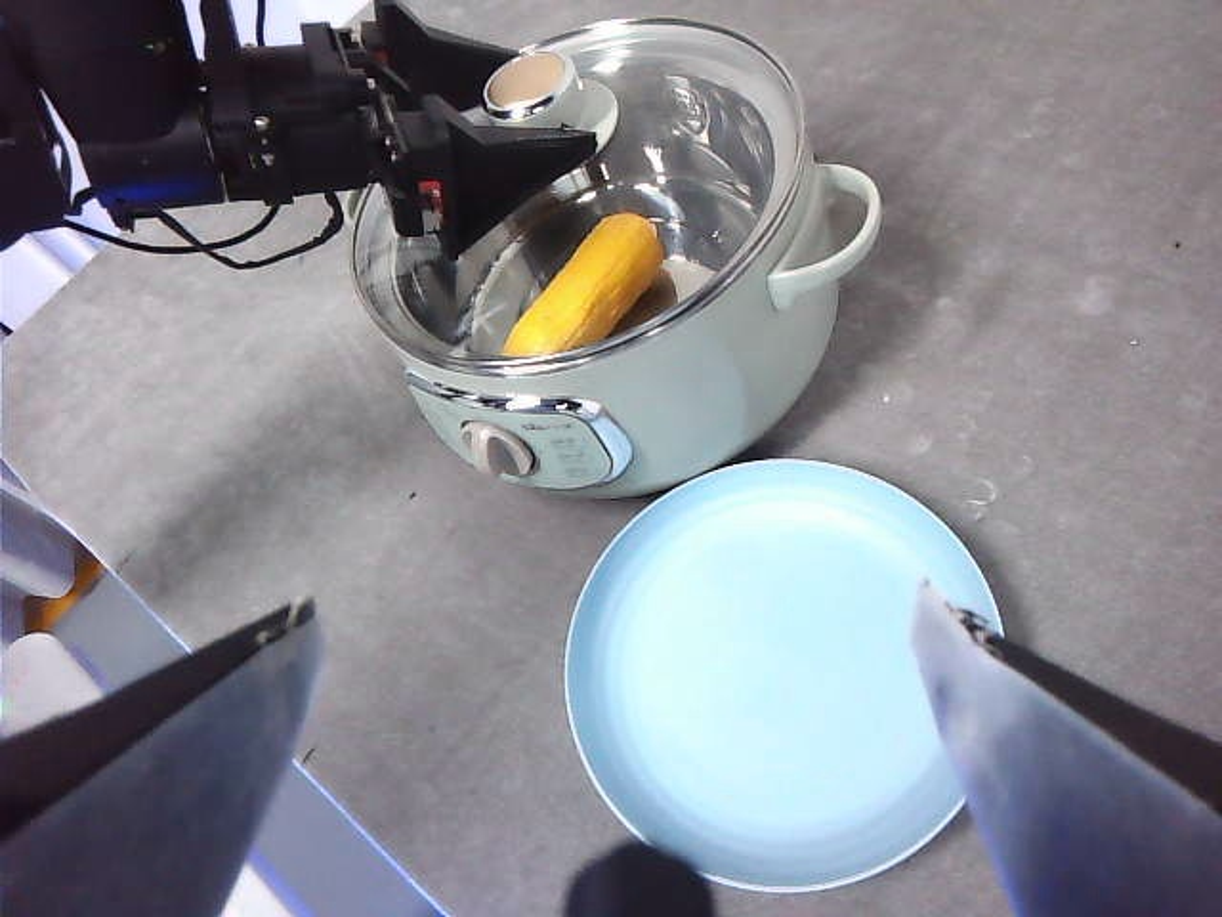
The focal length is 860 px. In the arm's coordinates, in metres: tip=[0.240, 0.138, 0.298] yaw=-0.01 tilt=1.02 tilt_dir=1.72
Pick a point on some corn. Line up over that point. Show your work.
Corn: pixel (585, 283)
Where the gripper would land: (790, 913)
Error right in the image: about -0.069 m
Error up in the image: about 0.289 m
Image right, in the arm's axes = (cos(yaw), sin(yaw)) = (cos(-0.01), sin(-0.01)) = (1.000, -0.010)
Image up, in the arm's axes = (-sin(yaw), cos(yaw)) = (0.010, 1.000)
Move = error right * image right + error up * image up = -0.069 * (1.000, -0.010) + 0.289 * (0.010, 1.000) = (-0.066, 0.290) m
New position = tip + move = (0.240, 0.138) + (-0.066, 0.290) = (0.174, 0.428) m
Distance to move = sqrt((-0.066)^2 + 0.290^2) = 0.297 m
Lined up to begin with (within 0.02 m)? 0.297 >= 0.02, so no
